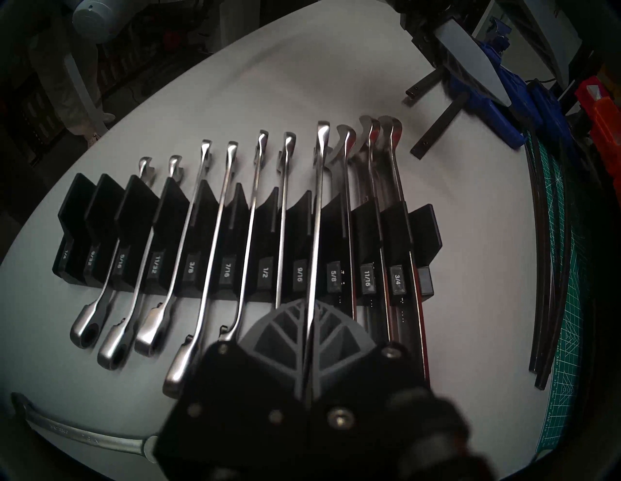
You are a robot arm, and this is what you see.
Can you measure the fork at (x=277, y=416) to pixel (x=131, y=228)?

I can't see the fork here.

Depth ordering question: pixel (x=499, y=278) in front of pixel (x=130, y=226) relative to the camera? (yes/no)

no

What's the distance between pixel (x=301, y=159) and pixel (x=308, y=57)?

around 0.173 m

